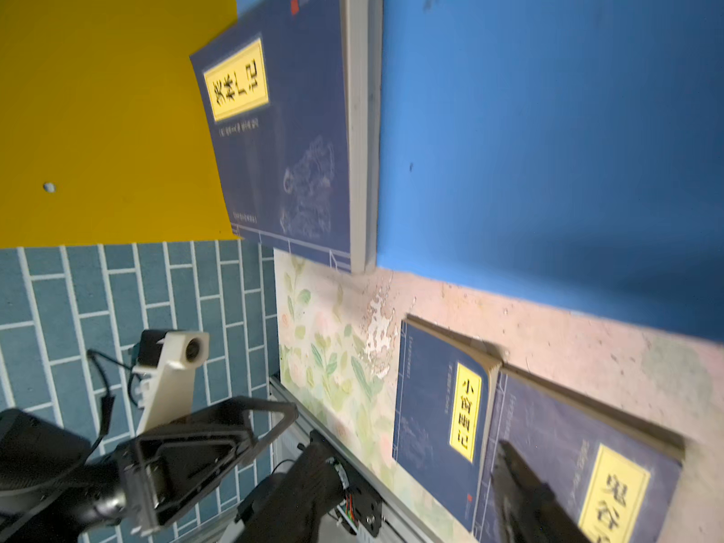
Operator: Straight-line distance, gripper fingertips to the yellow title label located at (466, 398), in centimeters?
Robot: about 22.2 centimeters
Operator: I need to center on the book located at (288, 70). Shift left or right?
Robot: left
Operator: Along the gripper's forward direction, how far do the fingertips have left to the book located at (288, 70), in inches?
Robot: about 5.3 inches
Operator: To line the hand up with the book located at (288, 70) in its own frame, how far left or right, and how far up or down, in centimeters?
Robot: 5.9 centimeters to the left; 11.0 centimeters up
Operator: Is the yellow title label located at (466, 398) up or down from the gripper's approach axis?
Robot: down
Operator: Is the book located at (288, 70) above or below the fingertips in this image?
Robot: above
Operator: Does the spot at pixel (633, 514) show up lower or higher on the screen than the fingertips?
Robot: lower
